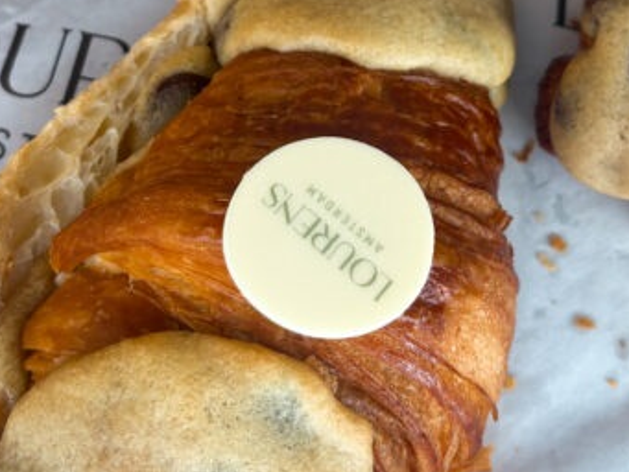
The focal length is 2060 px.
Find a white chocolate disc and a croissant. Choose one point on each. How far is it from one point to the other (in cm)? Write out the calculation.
White chocolate disc: at (329, 236), depth ≈ 34.2 cm
Croissant: at (165, 283), depth ≈ 35.0 cm
Gap across the image ≈ 2.9 cm
Depth gap = 35.0 − 34.2 = 0.8 cm
Straight-line distance = √(gap across the image² + depth gap²) = √(2.9² + 0.8²) = 3.0 cm
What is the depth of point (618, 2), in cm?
40.9
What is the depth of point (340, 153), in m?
0.353
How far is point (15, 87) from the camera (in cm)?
43.0
